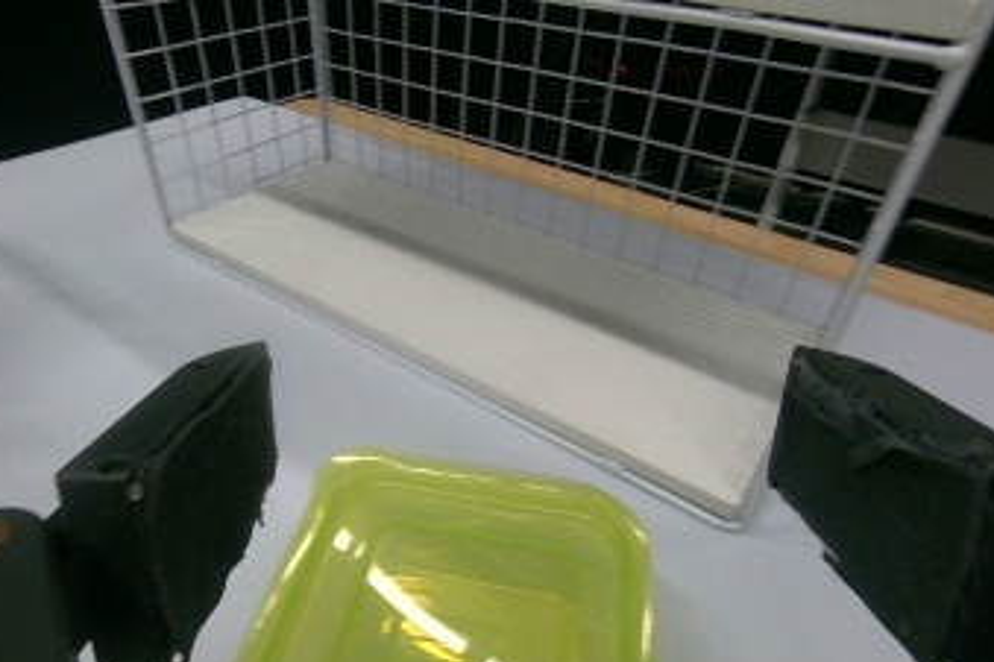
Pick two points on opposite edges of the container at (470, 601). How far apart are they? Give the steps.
Actual size ≈ 14.1 cm
Edge pixels: (277, 575), (649, 575)
Size in the image = 649 - 277 = 372 px
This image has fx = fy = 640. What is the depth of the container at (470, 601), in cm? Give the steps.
Distance = focal length · actual size / size in the image = 640 · 14.1 / 372 = 24.3 cm
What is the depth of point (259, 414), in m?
0.091
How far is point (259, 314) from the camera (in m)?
0.381
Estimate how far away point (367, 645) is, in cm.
22.4
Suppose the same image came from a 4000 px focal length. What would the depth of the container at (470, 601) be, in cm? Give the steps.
Distance = focal length · actual size / size in the image = 4000 · 14.1 / 372 = 151.6 cm
